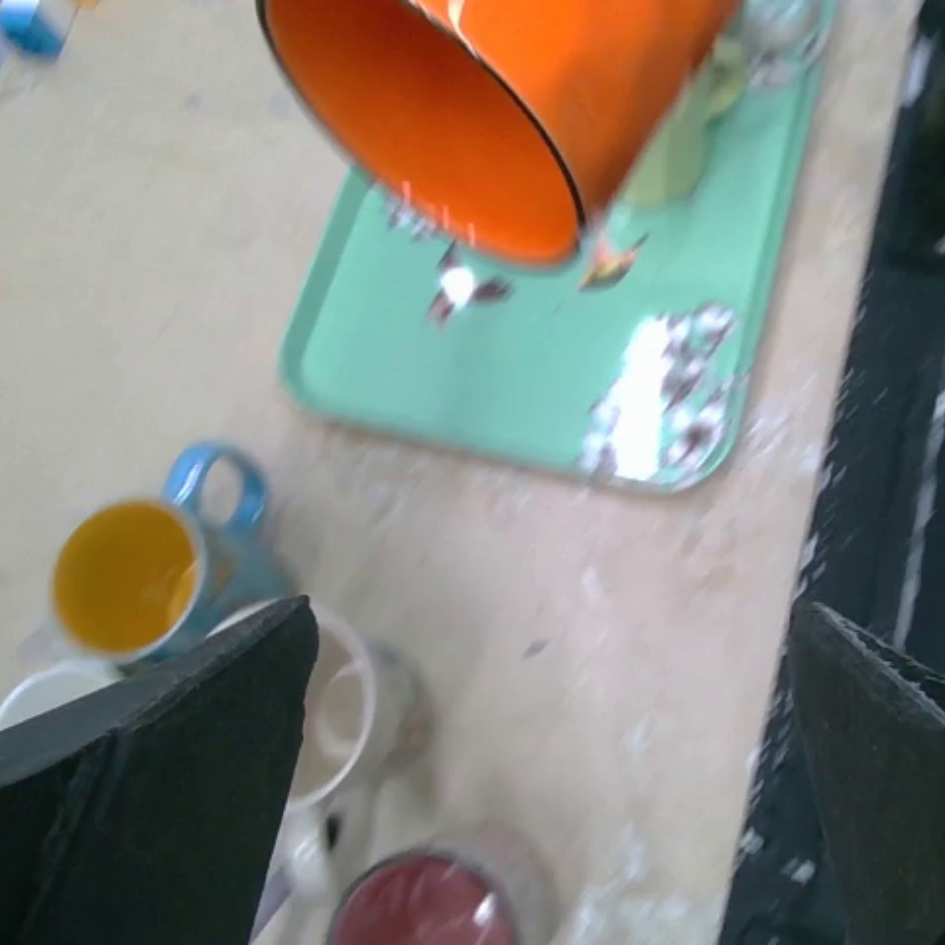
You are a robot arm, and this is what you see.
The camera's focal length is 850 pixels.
Would rotating the camera to the right push the blue mug @ 162,569 further from the centre of view?
Yes
A vertical partition drawn in the image halfway between the orange mug @ 528,97 and the blue mug @ 162,569 splits the picture in two. Which part holds the blue mug @ 162,569: left or right?
Left
If you swept your eyes down from the top edge of the picture, which of the blue mug @ 162,569 or the orange mug @ 528,97 would you come to first?
The orange mug
